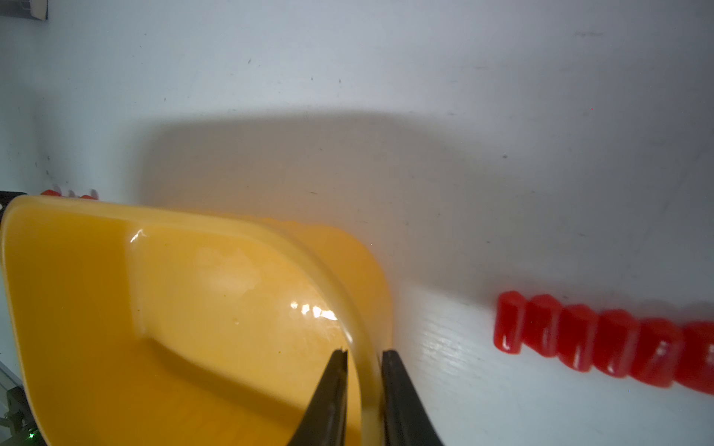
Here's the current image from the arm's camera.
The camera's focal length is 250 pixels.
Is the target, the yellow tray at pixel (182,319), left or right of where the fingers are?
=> left
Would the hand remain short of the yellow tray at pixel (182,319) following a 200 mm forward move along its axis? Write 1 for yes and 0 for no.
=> 0
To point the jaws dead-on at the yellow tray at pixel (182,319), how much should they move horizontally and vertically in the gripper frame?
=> left by 136 mm, down by 60 mm
